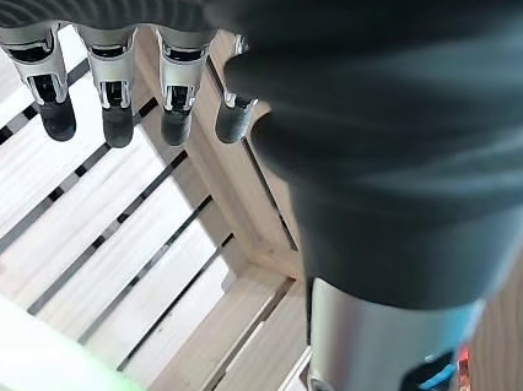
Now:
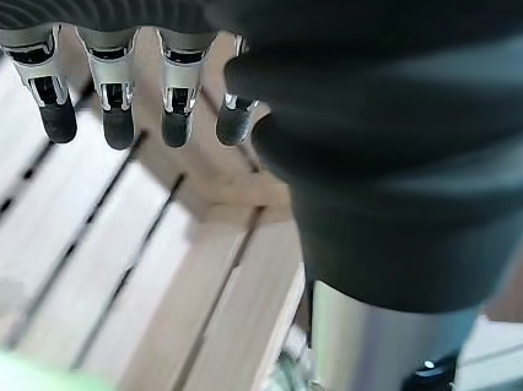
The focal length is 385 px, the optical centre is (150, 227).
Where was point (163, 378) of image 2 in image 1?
out of view
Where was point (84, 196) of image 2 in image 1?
[154, 242]
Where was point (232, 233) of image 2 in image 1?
[265, 294]
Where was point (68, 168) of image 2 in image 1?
[148, 220]
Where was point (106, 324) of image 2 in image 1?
[147, 343]
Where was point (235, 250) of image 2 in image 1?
[263, 308]
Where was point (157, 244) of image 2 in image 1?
[199, 287]
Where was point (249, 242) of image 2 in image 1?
[277, 304]
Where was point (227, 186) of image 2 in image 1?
[267, 252]
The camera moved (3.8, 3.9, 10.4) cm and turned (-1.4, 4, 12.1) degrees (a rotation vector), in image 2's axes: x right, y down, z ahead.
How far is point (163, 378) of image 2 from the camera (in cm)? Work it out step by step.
In image 1: out of view, so can't triangulate
Depth ≈ 39.7 cm
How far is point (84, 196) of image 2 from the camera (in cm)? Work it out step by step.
In image 1: (154, 242)
Lens distortion: small
With the camera's turn undone = (154, 242) rotated by (1.4, -4, -12.1) degrees = (129, 234)
Parallax in x = 129 − 84 = 45 px
Pixels from centre = 129 − 150 = -21 px
Depth = (focal length × move right − pixels from centre × move ahead) ÷ parallax = (385 × 3.8 − (-21) × 10.4) ÷ 45 = (1463 − (-218.4)) ÷ 45 = 1681.4 ÷ 45 = 37.4 cm
